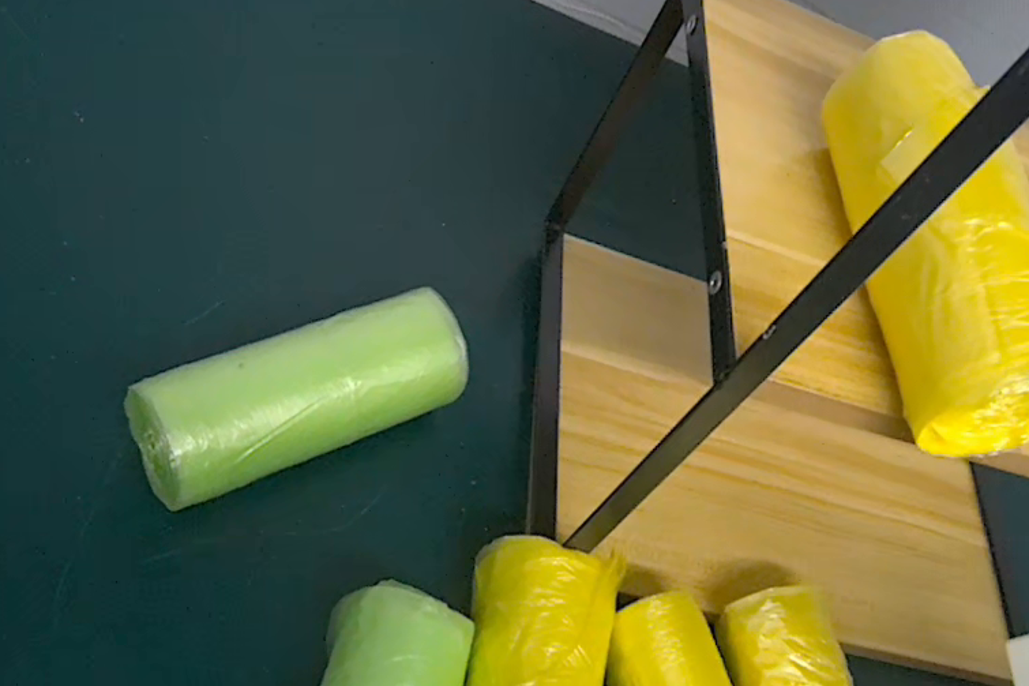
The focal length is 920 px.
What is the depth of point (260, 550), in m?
0.375
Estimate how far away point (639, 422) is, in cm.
46.9
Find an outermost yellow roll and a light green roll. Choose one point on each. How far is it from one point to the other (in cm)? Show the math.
Outermost yellow roll: pixel (977, 307), depth ≈ 27.0 cm
Light green roll: pixel (269, 404), depth ≈ 36.2 cm
Difference across the image ≈ 23.9 cm
Depth difference = 36.2 − 27.0 = 9.2 cm
Straight-line distance = √(difference across the image² + depth difference²) = √(23.9² + 9.2²) = 25.6 cm
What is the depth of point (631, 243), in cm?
54.6
